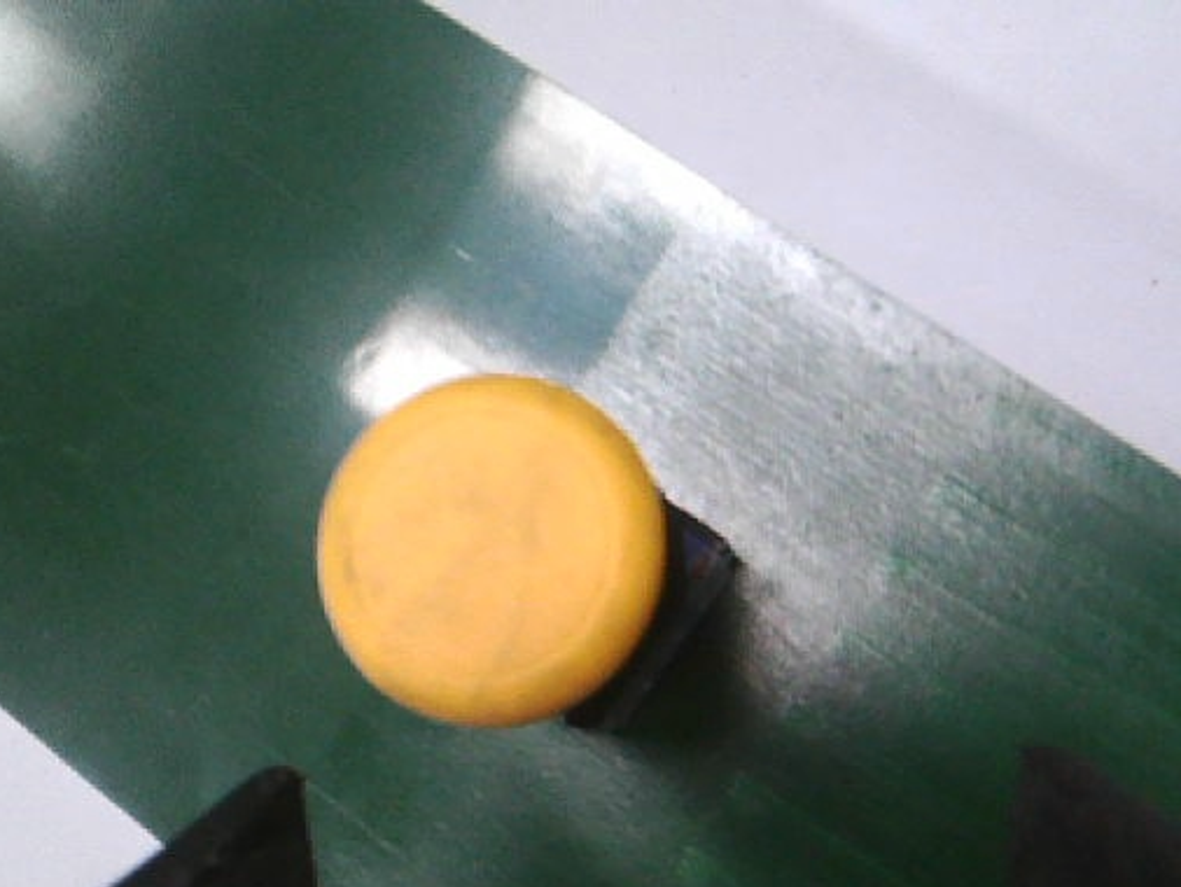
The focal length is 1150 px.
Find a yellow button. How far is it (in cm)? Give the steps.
Position in the image: (491, 531)
Edges: (491, 374), (491, 724)
Size in the image = 724 - 374 = 350 px
Physical size ≈ 3.8 cm
Depth = focal length · physical size / size in the image = 1150 · 3.8 / 350 = 12.5 cm
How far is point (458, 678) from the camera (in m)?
0.120
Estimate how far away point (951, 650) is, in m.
0.182
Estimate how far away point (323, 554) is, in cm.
12.7
